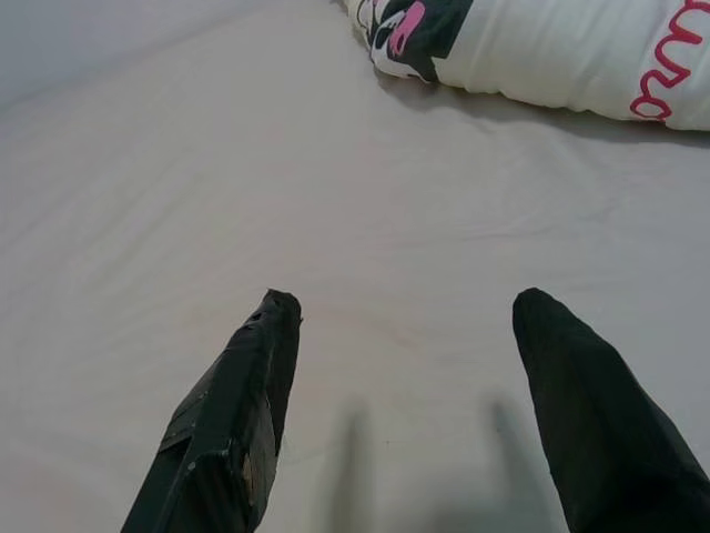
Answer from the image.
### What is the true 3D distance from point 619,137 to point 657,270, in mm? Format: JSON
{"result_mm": 104}

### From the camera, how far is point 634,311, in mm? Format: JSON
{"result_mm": 211}

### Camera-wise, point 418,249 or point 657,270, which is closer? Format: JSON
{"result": "point 657,270"}

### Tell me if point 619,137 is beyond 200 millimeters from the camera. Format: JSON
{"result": true}

